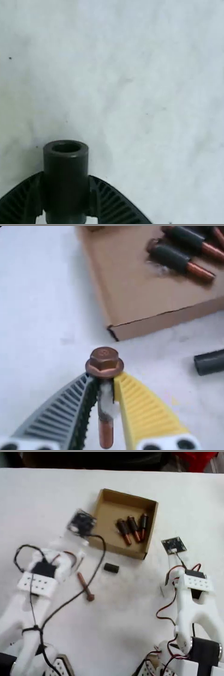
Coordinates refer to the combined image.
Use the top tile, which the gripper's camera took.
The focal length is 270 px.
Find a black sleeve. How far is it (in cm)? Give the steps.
Pixel: (65, 161)
Opposite edges: (44, 185), (89, 185)
Span in pixels = 89 - 44 = 45 px
True span ≈ 2.1 cm
Distance = focal length * true span / span in pixels = 270 * 2.1 / 45 = 12.6 cm
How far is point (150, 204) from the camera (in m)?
0.16
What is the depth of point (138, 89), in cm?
13.9
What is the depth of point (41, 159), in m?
0.15
